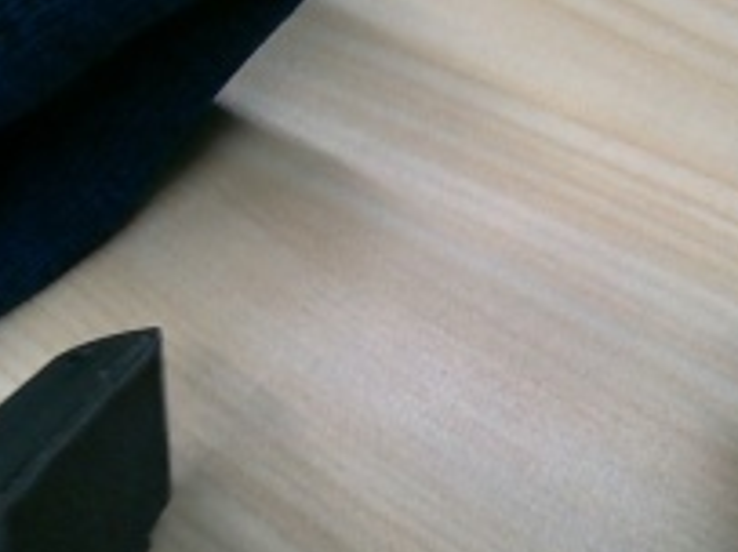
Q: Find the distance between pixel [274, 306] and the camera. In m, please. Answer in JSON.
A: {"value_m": 0.118}
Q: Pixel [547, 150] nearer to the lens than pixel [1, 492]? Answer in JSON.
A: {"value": false}
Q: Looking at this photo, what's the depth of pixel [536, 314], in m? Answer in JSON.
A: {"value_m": 0.116}
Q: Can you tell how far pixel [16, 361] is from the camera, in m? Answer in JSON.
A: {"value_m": 0.113}
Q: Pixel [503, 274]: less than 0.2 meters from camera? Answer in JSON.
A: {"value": true}
